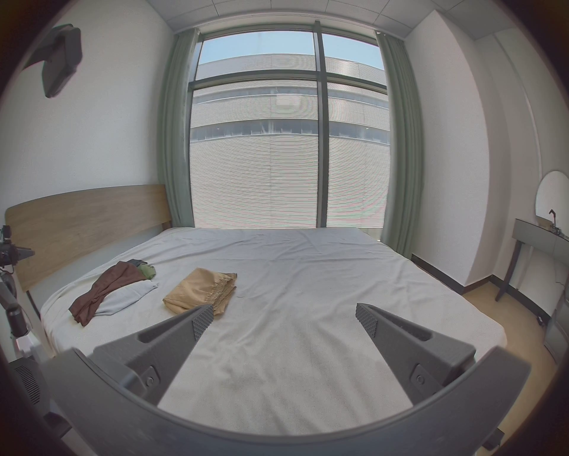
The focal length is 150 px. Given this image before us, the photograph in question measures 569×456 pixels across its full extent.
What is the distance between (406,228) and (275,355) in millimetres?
1739

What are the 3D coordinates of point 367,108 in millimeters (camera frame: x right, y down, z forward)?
(901, -1283, 1268)

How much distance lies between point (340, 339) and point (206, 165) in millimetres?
1740

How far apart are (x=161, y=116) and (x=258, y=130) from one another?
1083 mm

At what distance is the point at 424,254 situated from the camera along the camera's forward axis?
128.9cm

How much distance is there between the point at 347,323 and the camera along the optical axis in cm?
39.4

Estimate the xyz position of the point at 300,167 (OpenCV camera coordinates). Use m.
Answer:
(0.167, -0.611, 1.481)

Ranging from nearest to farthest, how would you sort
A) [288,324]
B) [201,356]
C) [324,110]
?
[201,356] < [288,324] < [324,110]

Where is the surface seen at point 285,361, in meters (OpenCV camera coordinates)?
(0.002, 0.319, 0.298)

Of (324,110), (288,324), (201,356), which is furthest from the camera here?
(324,110)

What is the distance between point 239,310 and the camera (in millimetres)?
468

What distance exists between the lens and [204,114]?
131.0cm

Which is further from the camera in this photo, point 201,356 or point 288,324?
point 288,324

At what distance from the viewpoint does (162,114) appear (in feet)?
3.628

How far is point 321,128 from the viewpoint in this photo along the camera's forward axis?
4.297 feet

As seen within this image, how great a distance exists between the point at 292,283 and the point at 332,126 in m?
1.482

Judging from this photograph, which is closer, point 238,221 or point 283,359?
point 283,359

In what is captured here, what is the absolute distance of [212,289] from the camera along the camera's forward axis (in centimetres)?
51.1

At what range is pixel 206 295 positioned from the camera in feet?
1.590

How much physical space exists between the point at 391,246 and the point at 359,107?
1528 millimetres

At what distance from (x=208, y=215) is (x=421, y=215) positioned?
7.589 ft

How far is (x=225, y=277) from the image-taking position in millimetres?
583
